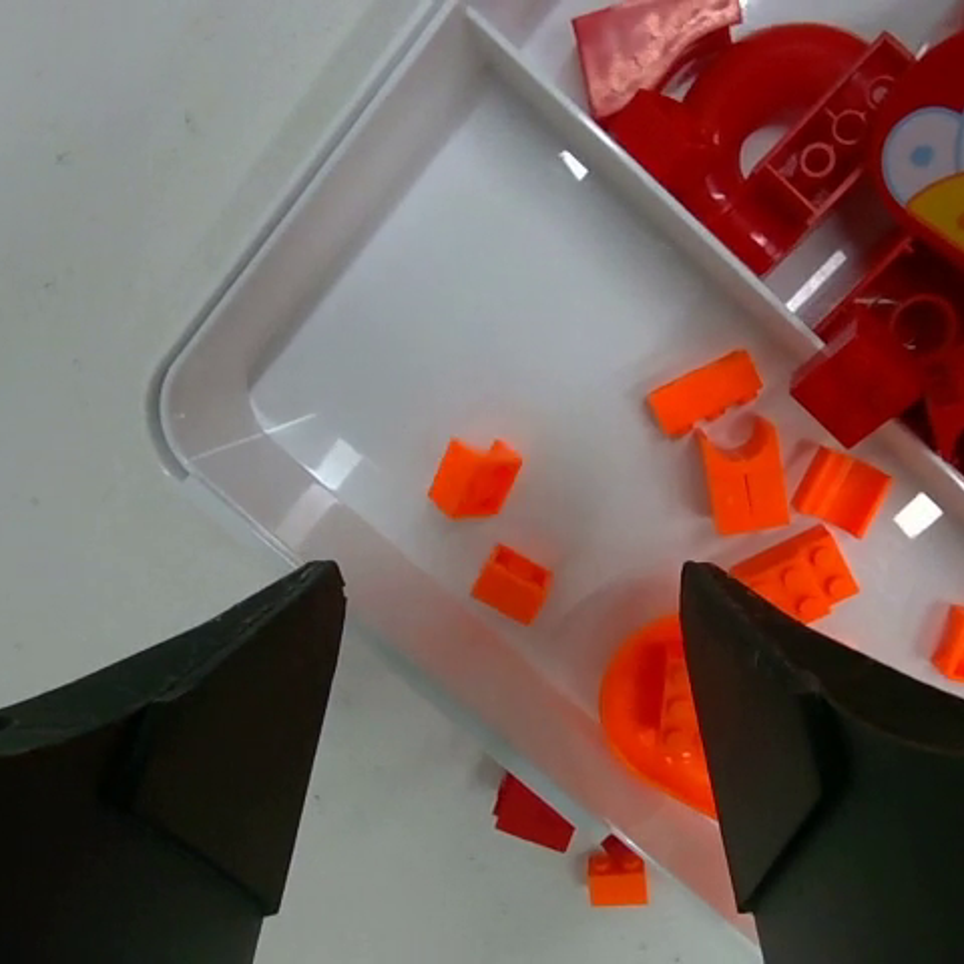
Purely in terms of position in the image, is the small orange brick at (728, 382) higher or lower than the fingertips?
higher
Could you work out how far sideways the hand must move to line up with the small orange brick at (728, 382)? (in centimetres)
right: 4.9cm
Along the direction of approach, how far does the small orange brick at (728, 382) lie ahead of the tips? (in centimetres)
4.8cm
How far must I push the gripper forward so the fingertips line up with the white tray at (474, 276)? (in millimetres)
72mm
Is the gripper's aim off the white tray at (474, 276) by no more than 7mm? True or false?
false
